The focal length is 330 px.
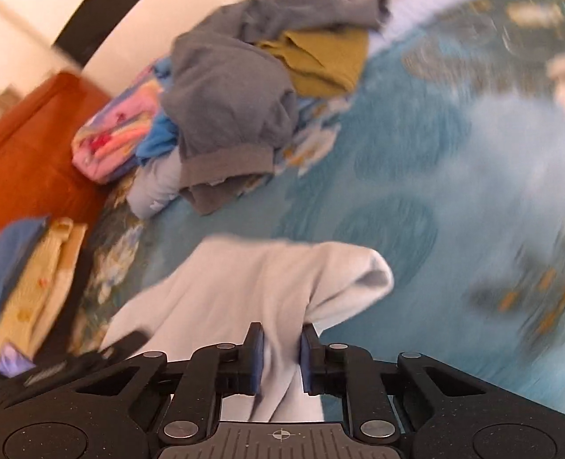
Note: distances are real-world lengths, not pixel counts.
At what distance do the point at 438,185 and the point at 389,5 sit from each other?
328 millimetres

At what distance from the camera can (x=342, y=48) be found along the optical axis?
1.297ft

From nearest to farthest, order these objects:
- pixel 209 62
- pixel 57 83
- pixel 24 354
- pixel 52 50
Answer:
1. pixel 209 62
2. pixel 24 354
3. pixel 57 83
4. pixel 52 50

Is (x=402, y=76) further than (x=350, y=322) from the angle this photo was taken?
Yes

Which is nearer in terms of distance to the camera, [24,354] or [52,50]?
[24,354]

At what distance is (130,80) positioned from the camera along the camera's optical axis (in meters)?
1.66

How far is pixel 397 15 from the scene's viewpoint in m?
0.38

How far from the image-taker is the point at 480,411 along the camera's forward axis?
0.05 metres

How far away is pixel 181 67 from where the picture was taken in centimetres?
42.3

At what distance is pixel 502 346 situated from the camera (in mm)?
137

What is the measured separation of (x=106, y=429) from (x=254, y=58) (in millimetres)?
427

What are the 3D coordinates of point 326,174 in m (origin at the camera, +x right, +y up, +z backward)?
(0.046, 0.057, -0.339)

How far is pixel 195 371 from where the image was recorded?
0.250ft

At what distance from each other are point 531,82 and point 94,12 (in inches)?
79.40

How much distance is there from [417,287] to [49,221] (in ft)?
2.72

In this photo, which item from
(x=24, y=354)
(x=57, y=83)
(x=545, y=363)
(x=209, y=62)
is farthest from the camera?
(x=57, y=83)

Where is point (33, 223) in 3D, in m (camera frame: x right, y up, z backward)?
(-0.610, 0.027, -0.651)

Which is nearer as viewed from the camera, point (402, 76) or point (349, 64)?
point (402, 76)

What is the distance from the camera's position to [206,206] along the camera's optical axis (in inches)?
18.56

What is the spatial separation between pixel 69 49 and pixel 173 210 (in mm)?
1736

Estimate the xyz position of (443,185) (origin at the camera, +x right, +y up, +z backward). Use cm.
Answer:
(11.9, 3.5, -22.6)

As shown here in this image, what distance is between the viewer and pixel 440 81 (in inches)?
11.76

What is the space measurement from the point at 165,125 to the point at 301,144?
33.1 centimetres
